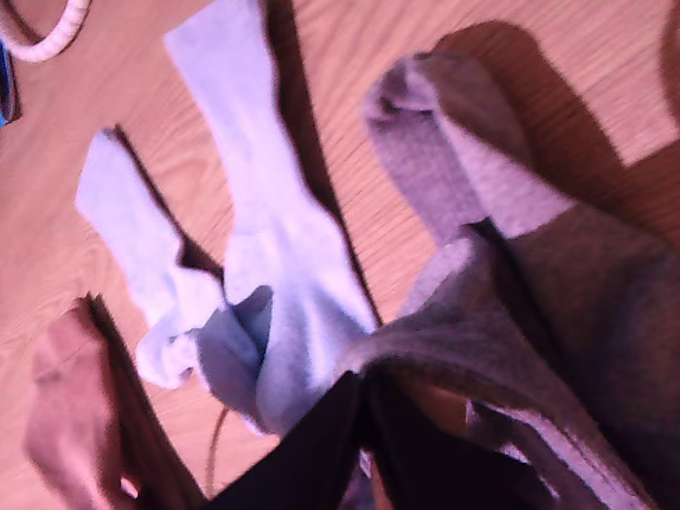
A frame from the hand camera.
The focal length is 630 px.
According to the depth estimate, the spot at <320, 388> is 9.6 in from the camera.
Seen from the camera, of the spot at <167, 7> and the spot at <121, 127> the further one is the spot at <121, 127>.
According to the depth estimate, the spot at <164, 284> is 14.3 in from the camera.
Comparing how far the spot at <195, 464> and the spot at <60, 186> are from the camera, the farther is the spot at <60, 186>.
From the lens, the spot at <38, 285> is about 20.8 in away.
